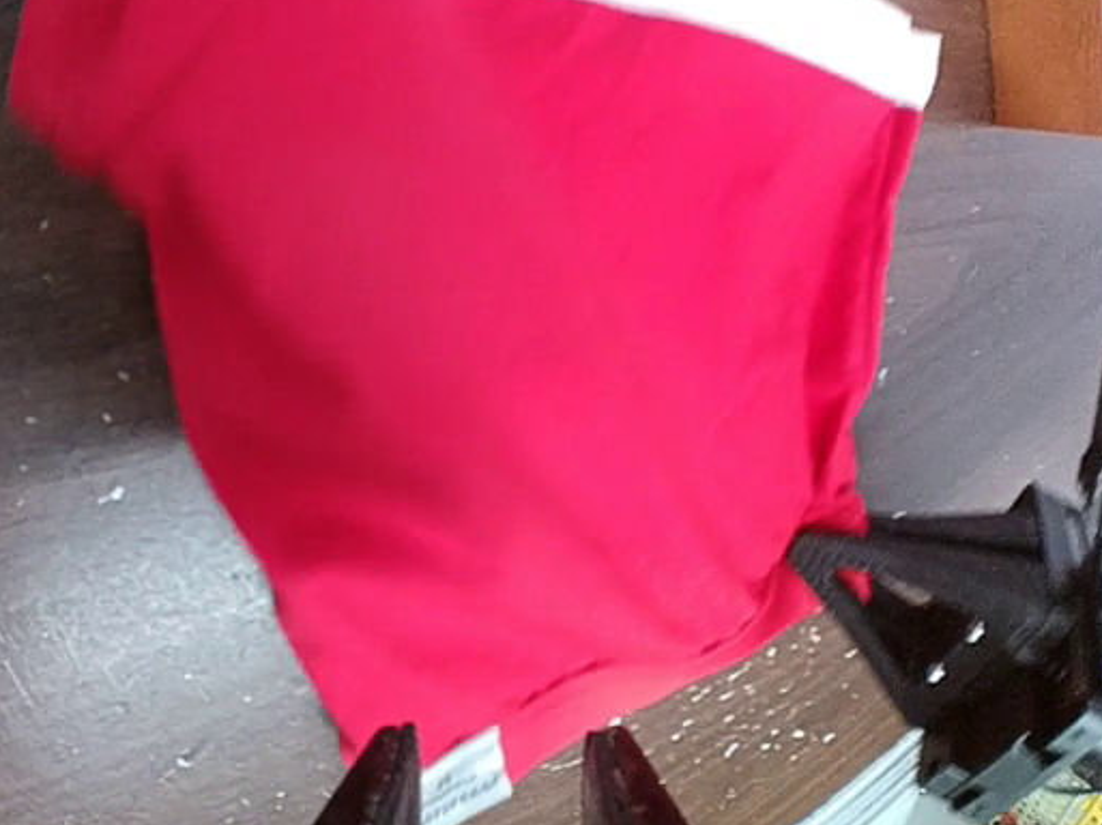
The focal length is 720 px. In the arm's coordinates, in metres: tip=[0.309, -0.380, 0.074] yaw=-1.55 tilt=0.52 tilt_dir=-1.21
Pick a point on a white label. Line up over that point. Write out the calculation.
White label: at (469, 783)
Where the gripper would land: (380, 587)
Error right in the picture ≈ 0.022 m
Error up in the picture ≈ -0.077 m
Picture right, in the arm's axes = (cos(yaw), sin(yaw)) = (cos(-1.55), sin(-1.55)) = (0.021, -1.000)
Picture up, in the arm's axes = (-sin(yaw), cos(yaw)) = (1.000, 0.021)
Move = error right · picture right + error up · picture up = 0.022 · (0.021, -1.000) + (-0.077) · (1.000, 0.021) = (-0.077, -0.024) m
Goal = tip + move = (0.309, -0.380) + (-0.077, -0.024) = (0.232, -0.404) m
Distance to move = √((-0.077)² + (-0.024)²) = 0.081 m
Already lined up (within 0.02 m)? 0.081 ≥ 0.02, so no
